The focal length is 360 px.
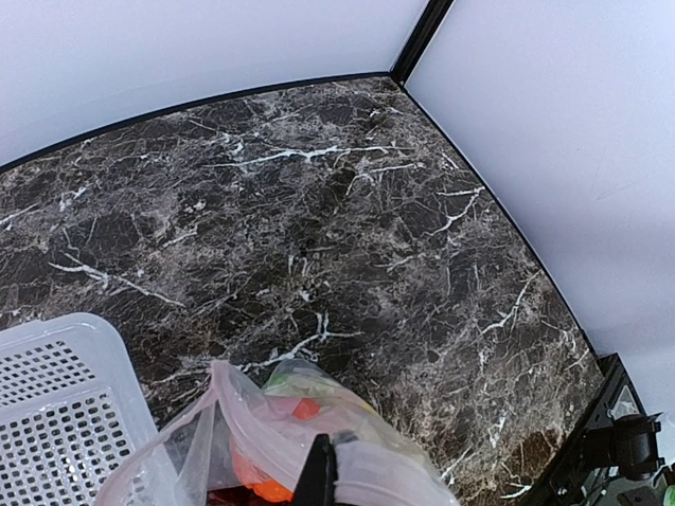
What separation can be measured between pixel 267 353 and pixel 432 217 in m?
0.306

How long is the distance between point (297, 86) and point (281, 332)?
410 millimetres

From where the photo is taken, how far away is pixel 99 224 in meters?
0.355

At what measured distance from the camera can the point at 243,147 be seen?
1.537 feet

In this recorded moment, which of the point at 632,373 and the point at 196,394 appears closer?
the point at 196,394

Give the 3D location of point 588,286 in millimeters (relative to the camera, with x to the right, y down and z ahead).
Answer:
(461, 60, 556)

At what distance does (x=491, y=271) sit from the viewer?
0.509 m

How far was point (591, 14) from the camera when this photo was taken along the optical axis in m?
0.375

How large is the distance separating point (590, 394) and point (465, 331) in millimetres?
286

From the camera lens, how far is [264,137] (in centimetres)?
48.9

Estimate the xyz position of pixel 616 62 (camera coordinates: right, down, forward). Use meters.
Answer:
(0.420, -0.284, 0.382)

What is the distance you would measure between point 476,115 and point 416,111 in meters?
0.117

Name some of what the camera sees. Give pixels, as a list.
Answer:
- film (252, 422)

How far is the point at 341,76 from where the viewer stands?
25.18 inches

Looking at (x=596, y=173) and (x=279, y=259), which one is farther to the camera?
(x=596, y=173)

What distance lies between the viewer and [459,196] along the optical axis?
22.07 inches

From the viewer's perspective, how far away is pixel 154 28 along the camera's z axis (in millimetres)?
356

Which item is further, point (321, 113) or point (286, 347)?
point (321, 113)
